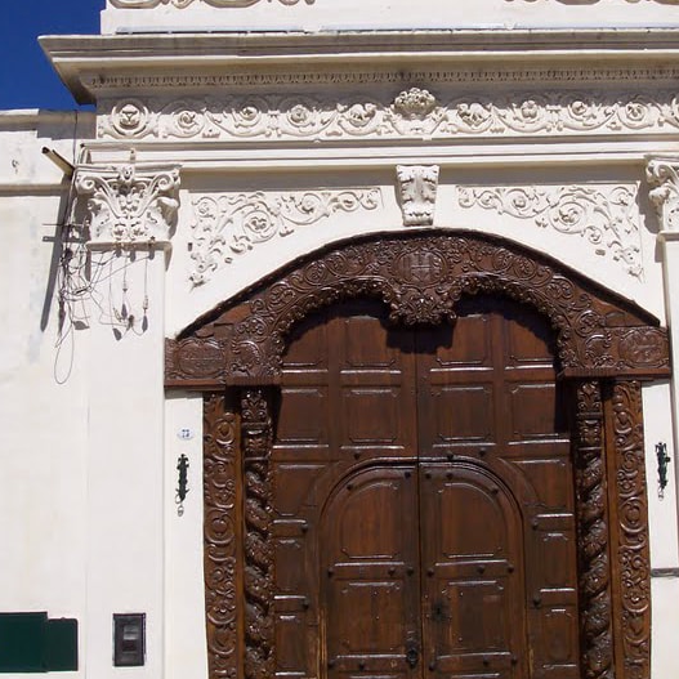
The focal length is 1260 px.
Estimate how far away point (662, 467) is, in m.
8.086
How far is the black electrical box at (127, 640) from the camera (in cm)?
766.4
